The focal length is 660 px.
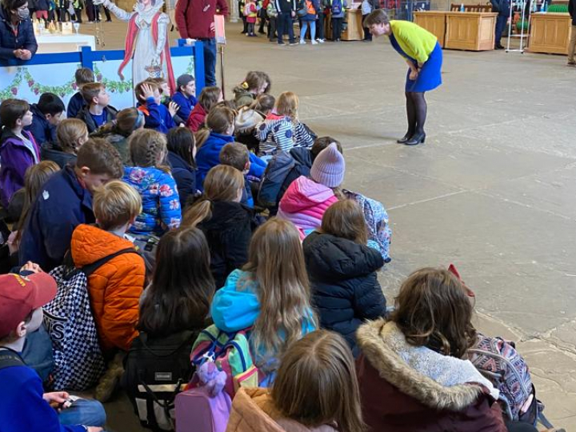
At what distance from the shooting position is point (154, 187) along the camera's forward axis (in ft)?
14.2

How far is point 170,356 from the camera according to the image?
285 cm

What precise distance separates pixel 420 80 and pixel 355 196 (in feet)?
12.6

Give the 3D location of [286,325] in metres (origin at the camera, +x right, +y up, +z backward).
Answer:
(0.00, -0.43, -2.63)

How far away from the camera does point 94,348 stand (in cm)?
321

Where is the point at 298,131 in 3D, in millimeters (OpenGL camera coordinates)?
(94, 793, -6230)

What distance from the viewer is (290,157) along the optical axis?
5.29 m

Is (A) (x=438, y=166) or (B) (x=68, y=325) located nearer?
(B) (x=68, y=325)

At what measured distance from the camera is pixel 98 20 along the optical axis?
2739 cm

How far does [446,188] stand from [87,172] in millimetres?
3735

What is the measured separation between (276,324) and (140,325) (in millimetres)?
650

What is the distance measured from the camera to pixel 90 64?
27.9 feet

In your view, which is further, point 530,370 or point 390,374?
point 530,370

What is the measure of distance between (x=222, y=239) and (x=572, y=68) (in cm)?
1263

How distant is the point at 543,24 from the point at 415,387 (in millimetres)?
16572

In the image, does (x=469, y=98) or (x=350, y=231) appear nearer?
(x=350, y=231)

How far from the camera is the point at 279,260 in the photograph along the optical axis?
2677mm

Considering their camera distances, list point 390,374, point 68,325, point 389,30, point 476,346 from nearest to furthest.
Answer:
point 390,374 < point 476,346 < point 68,325 < point 389,30

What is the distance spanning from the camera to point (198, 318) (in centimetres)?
293

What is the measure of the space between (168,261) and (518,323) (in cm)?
221

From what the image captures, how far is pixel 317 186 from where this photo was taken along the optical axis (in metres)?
4.31

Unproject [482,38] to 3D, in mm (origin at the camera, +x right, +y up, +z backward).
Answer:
(5216, 4786, -17748)

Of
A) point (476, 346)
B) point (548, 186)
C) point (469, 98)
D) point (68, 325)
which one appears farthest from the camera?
point (469, 98)
